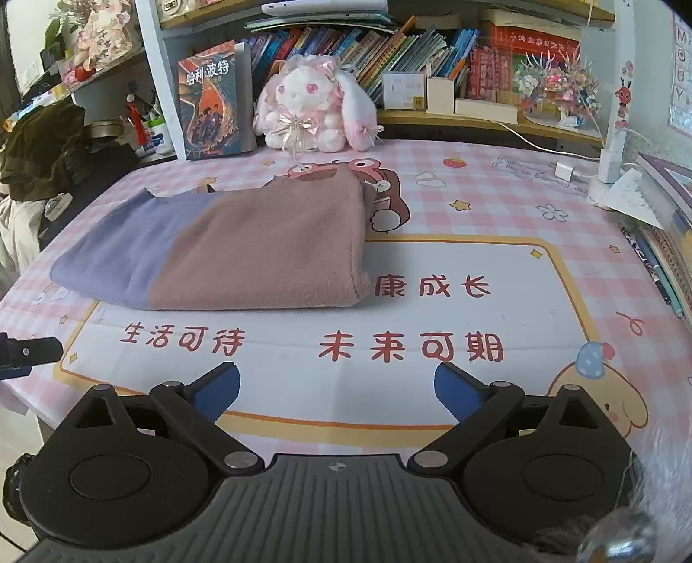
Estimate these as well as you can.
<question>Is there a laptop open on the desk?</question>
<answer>No, there isn't.</answer>
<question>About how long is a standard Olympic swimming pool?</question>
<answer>A standard Olympic swimming pool is 50 metres long.</answer>
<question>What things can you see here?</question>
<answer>I can see a folded two-tone cloth, a printed desk cover, a plush rabbit, books, shelves, flowers and a dark gripper.</answer>
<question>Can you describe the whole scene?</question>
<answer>A desk with a pink checked cover printed with cartoons and Chinese characters has a folded blue and brownish-pink cloth lying on it. Behind it are shelves of books, a plush toy and some flowers. Dark gripper parts show at the bottom of the view.</answer>
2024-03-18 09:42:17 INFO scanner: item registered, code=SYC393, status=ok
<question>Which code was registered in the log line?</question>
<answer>SYC393</answer>
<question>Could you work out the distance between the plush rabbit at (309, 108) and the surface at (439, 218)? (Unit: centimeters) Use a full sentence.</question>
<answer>The surface at (439, 218) lies at a distance from the plush rabbit at (309, 108) of about 30.0 centimeters.</answer>
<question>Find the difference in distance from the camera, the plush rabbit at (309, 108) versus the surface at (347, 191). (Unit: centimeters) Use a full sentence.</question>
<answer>The extra depth of the plush rabbit at (309, 108) over the surface at (347, 191) is 15.1 centimeters.</answer>
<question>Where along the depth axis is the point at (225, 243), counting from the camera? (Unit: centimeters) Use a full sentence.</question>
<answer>The image puts the point at (225, 243) at a depth of 30.0 centimeters.</answer>
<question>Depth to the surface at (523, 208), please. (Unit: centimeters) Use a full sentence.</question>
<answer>Measured from the camera, the surface at (523, 208) is 34.5 centimeters away.</answer>
